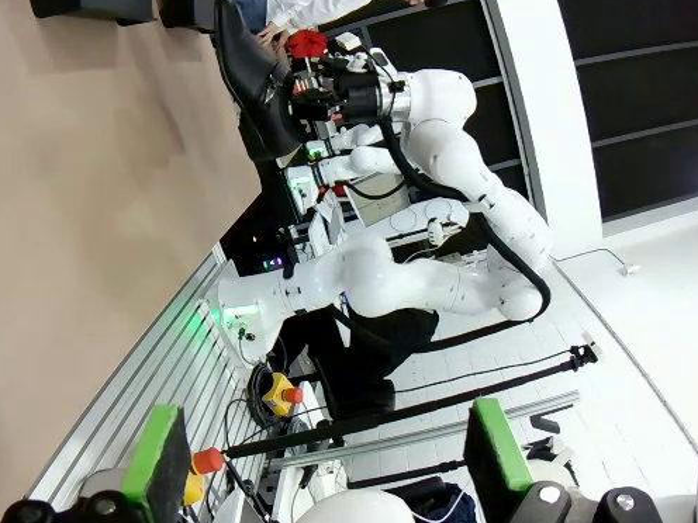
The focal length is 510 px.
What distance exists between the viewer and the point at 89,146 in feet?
1.736

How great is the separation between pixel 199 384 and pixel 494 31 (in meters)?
3.654

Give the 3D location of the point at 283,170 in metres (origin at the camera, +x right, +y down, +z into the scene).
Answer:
(-0.258, -0.361, 1.994)

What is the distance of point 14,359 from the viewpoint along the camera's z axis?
0.345 metres

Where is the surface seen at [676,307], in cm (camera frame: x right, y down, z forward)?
(213.0, 28.5, 284.1)

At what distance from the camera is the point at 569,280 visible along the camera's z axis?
346.6 cm

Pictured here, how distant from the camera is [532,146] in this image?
371.2 cm

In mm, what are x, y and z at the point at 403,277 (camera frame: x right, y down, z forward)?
(107, 32, 999)

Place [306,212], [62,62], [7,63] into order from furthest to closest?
[306,212], [62,62], [7,63]

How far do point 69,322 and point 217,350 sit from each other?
62.6cm

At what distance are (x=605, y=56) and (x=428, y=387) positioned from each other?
2827 mm

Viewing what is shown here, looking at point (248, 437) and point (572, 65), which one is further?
point (572, 65)

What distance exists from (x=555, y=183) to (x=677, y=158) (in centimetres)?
119.3

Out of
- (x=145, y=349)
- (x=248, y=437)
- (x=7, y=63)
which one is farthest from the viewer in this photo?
(x=248, y=437)

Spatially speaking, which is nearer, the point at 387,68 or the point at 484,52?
the point at 387,68

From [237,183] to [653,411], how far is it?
2.431 meters

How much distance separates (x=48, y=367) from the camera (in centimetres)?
38.2

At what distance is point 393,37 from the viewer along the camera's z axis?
3815 mm

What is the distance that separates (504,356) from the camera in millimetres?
3155

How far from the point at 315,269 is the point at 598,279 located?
3.027 m

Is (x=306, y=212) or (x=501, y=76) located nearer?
(x=306, y=212)

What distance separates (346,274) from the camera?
1052mm

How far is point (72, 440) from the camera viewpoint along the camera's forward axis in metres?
0.549
